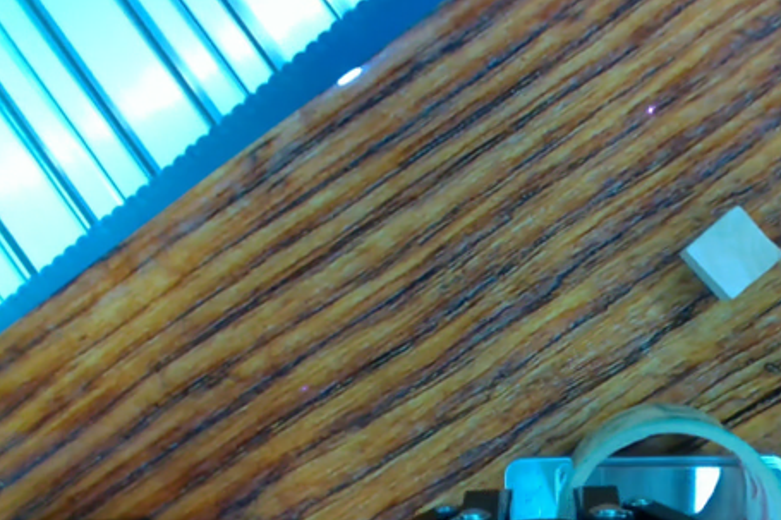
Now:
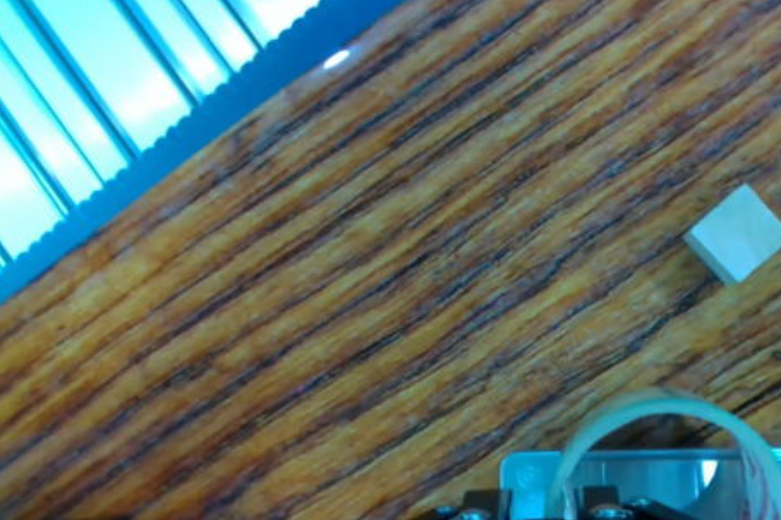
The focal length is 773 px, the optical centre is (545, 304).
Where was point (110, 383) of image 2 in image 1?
[131, 391]
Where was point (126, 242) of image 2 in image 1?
[146, 256]
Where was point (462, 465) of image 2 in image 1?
[468, 470]
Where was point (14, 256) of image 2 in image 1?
[38, 269]
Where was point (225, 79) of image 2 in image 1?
[242, 100]
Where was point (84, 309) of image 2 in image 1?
[107, 320]
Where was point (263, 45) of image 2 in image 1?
[278, 68]
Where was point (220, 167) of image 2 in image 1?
[237, 185]
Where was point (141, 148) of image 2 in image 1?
[161, 165]
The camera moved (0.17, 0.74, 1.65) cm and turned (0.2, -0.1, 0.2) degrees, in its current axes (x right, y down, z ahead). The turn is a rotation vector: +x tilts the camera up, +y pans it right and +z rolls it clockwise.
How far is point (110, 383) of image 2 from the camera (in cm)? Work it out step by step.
In image 1: (131, 391)
Lens distortion: small
Corrected for the turn = (131, 391) rotated by (-0.2, 0.1, -0.2) degrees = (133, 395)
Parallax in x = 133 - 110 = 23 px
Pixels from centre = 133 - 545 = -412 px
Depth = (focal length × move right - pixels from centre × move ahead) / parallax = (773 × 0.17 - (-412) × 1.65) / 23 = (131.41 - (-679.8)) / 23 = 811.21 / 23 = 35.3 cm
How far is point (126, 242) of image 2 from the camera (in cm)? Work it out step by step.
In image 1: (146, 256)
Lens distortion: small
Corrected for the turn = (146, 256) rotated by (-0.2, 0.1, -0.2) degrees = (148, 260)
Parallax in x = 148 - 126 = 22 px
Pixels from centre = 148 - 545 = -397 px
Depth = (focal length × move right - pixels from centre × move ahead) / parallax = (773 × 0.17 - (-397) × 1.65) / 22 = (131.41 - (-655.05)) / 22 = 786.46 / 22 = 35.7 cm
